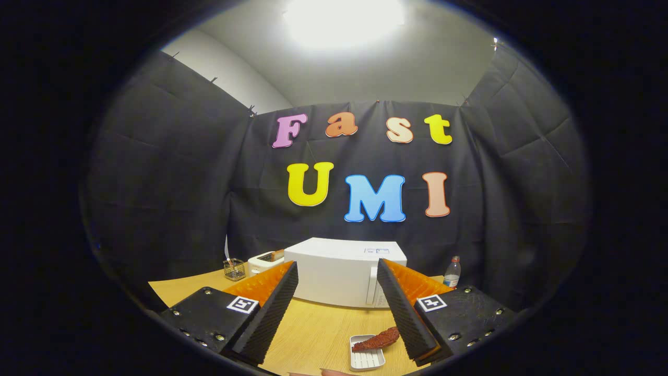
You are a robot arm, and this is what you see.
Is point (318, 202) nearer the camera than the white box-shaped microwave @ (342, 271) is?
no

